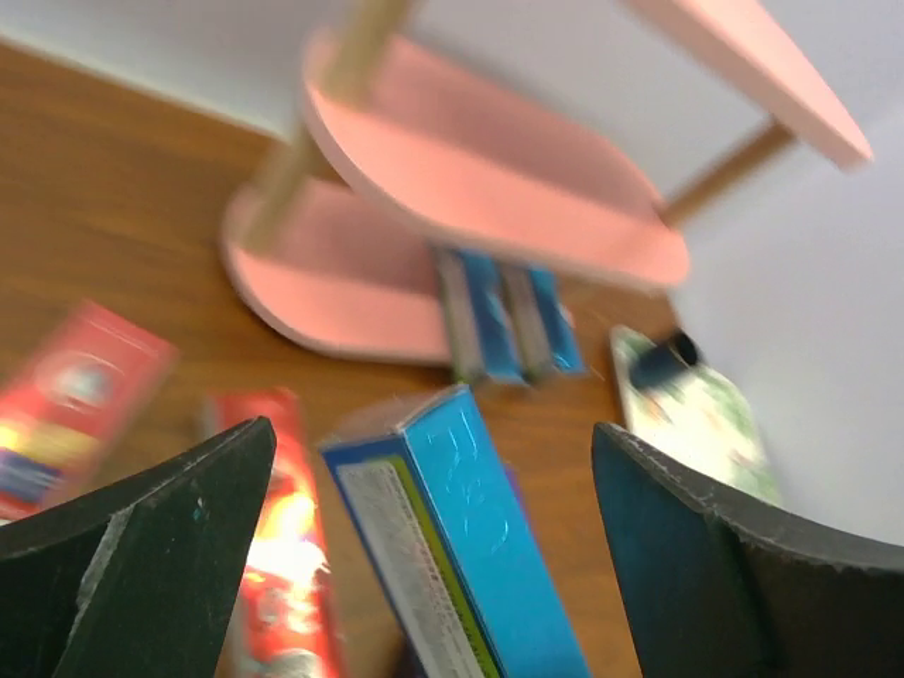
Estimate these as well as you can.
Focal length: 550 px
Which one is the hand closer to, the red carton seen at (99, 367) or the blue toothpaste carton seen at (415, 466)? blue toothpaste carton
